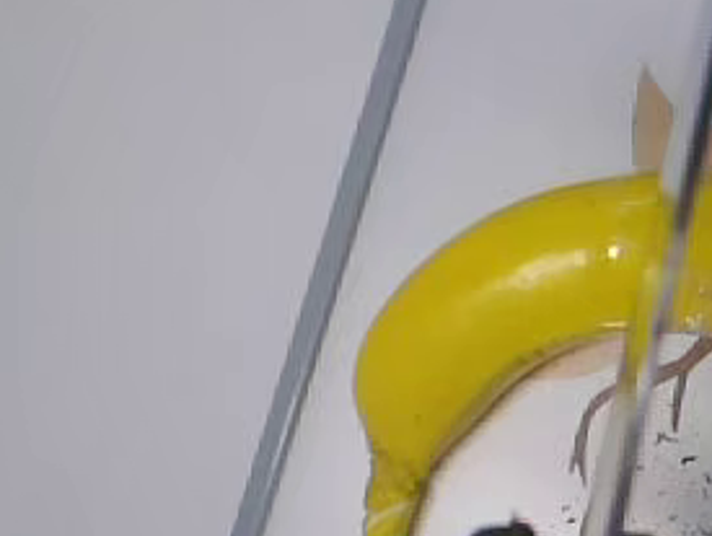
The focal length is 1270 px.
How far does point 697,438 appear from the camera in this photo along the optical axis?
27.7 centimetres

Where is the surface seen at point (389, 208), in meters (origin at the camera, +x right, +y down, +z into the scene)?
(0.008, -0.015, 0.313)

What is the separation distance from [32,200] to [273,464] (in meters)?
0.101

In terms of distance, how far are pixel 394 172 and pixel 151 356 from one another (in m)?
0.081

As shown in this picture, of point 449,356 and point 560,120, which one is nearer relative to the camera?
point 449,356

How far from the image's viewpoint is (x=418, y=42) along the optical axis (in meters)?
0.313

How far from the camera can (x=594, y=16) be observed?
0.295 metres

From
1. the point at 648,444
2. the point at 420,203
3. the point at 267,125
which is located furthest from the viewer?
the point at 267,125

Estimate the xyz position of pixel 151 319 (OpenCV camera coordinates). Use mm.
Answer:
(-52, 13, 339)

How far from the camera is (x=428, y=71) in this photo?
311 mm

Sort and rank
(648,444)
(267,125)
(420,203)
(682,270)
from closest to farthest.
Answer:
(682,270) < (648,444) < (420,203) < (267,125)

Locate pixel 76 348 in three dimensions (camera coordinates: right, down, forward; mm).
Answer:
(-72, 21, 347)

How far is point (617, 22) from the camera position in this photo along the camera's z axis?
0.293 m

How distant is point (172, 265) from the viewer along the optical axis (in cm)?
33.8

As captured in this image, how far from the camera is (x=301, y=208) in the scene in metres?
0.325

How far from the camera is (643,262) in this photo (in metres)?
0.254

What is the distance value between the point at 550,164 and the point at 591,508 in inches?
3.18

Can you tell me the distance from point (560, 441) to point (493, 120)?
3.08 inches

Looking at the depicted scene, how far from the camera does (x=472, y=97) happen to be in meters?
0.306

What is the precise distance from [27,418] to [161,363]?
4.1cm

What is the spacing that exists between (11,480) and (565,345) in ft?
0.533

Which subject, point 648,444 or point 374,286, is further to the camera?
point 374,286
